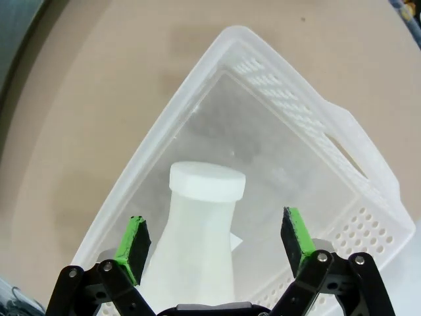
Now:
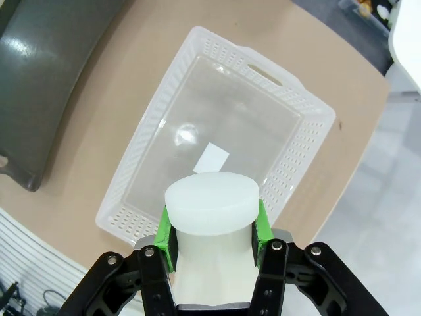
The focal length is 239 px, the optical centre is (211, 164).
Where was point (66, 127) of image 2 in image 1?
[0, 158]
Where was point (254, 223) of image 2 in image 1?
on the gripper
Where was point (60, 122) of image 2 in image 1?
out of view
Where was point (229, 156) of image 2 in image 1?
[242, 242]
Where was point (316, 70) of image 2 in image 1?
[399, 129]
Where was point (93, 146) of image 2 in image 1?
[36, 194]
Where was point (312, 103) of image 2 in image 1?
[394, 212]
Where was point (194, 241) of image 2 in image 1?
moved
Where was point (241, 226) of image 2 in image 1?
moved
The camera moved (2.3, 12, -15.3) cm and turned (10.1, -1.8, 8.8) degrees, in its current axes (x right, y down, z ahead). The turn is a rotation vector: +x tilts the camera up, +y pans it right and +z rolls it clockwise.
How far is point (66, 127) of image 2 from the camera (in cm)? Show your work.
Same point in image 1: (0, 158)
Lens distortion: too large to triangulate
Estimated depth ≈ 33.5 cm
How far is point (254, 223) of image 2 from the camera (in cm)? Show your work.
Same point in image 1: it moves with the camera, so can't triangulate
Estimated depth ≈ 12.4 cm
